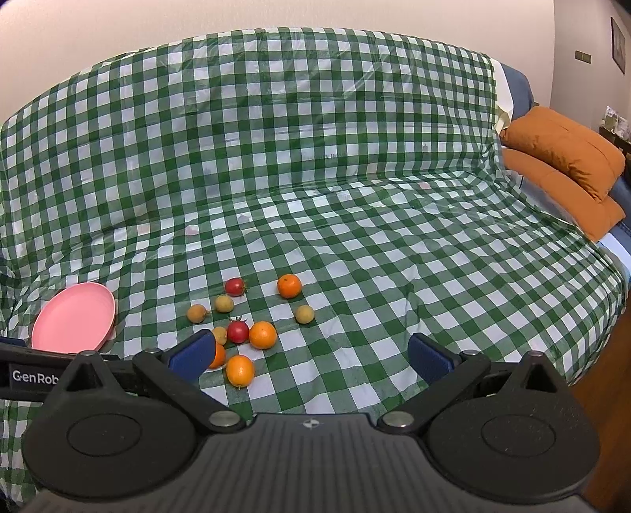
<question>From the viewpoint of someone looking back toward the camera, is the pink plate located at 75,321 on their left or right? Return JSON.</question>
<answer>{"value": "right"}</answer>
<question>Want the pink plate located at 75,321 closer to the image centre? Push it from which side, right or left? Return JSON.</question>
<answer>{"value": "left"}</answer>
